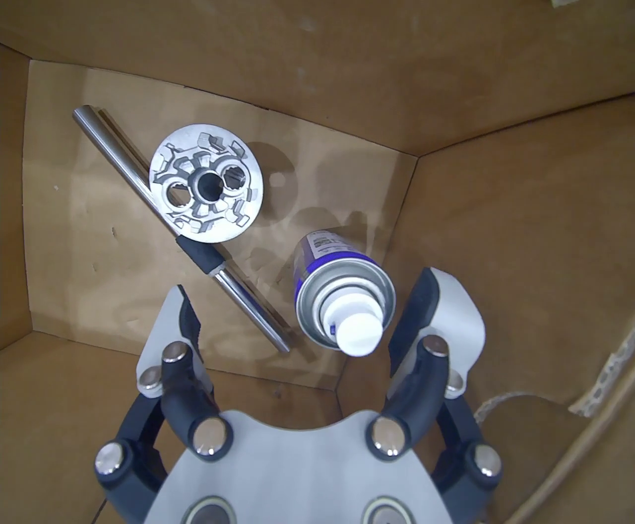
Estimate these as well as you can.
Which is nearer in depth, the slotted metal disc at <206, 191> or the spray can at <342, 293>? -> The spray can
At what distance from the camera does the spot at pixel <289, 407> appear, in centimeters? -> 20.3 cm
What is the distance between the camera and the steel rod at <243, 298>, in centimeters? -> 18.8 cm
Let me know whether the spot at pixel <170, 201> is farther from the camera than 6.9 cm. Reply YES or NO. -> YES
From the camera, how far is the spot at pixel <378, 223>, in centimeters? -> 19.1 cm
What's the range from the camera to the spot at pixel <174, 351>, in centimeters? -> 8.0 cm
